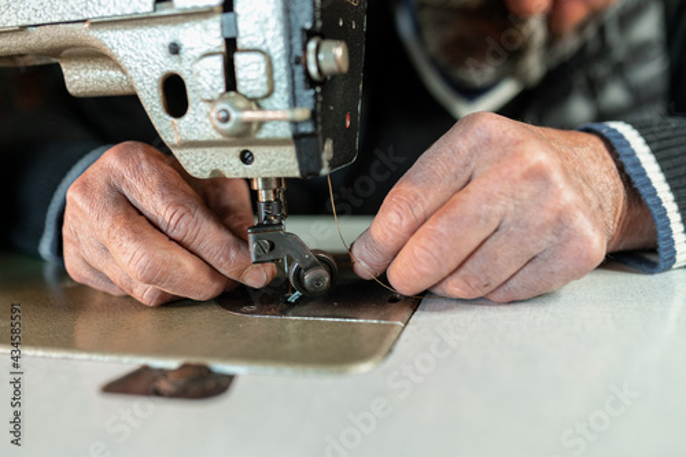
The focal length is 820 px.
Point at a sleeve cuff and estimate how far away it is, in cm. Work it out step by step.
Location: (59, 205)
Endpoints: (43, 258), (99, 147)
Size in pixels = √((99 − 43)² + (258 − 147)²) = 124 px
Real size ≈ 5.6 cm
Distance from the camera = focal length × real size ÷ size in pixels = 820 × 5.6 ÷ 124 = 37.0 cm
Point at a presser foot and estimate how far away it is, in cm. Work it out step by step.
Location: (295, 255)
Endpoints: (249, 228), (332, 283)
Size in pixels = √((332 − 249)² + (283 − 228)²) = 100 px
Real size ≈ 3.4 cm
Distance from the camera = focal length × real size ÷ size in pixels = 820 × 3.4 ÷ 100 = 27.9 cm
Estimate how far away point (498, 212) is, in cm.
26.2
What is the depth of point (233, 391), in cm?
22.6
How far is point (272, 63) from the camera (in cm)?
25.1
